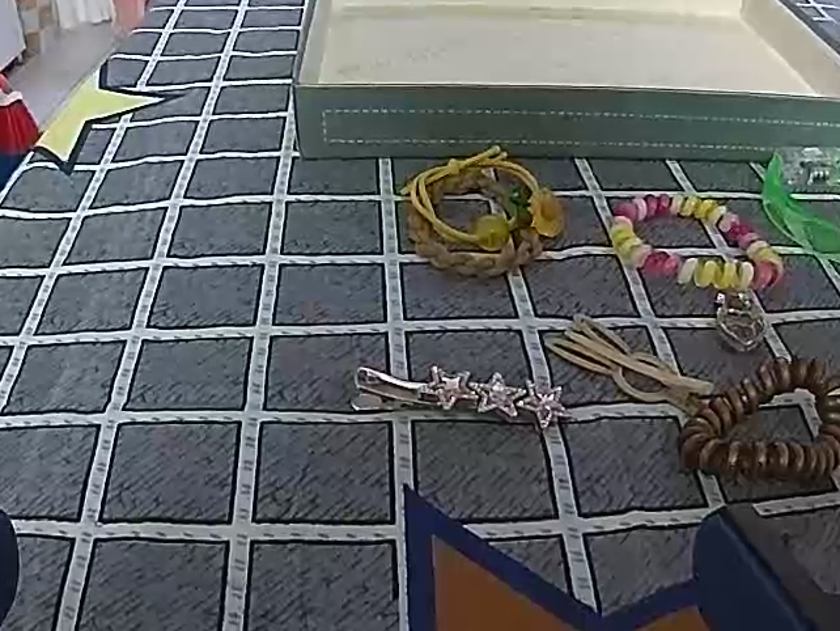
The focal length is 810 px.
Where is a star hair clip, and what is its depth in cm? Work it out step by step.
Position in the image: (446, 393)
Endpoints: (355, 384), (566, 405)
Size in the image = sqrt((566 - 355)^2 + (405 - 384)^2) = 212 px
Real size ≈ 6.2 cm
Depth = focal length * real size / size in the image = 810 * 6.2 / 212 = 23.7 cm
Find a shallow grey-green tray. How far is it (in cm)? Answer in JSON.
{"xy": [440, 55], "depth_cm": 42.7}
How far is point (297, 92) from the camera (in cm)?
33.0
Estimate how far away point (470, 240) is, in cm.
28.8
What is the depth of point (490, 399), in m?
0.226
